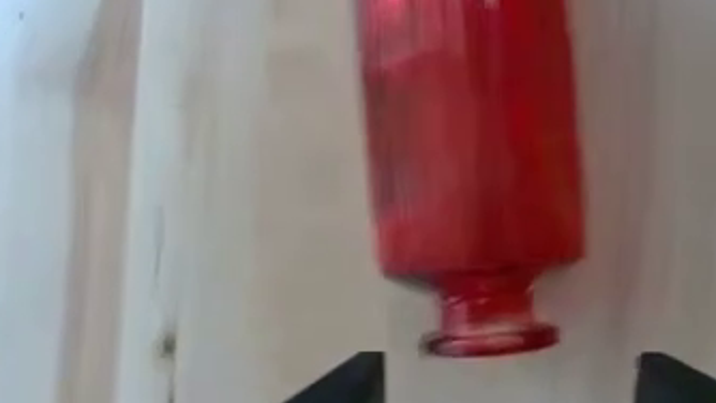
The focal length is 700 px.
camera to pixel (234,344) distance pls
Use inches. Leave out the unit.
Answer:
8.6
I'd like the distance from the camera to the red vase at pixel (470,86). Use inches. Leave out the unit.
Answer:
6.0
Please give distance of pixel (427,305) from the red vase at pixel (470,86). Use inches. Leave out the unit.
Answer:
2.8
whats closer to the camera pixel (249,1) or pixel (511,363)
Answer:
pixel (511,363)
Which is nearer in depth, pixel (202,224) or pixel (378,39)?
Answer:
pixel (378,39)
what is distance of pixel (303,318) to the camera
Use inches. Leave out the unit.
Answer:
8.3
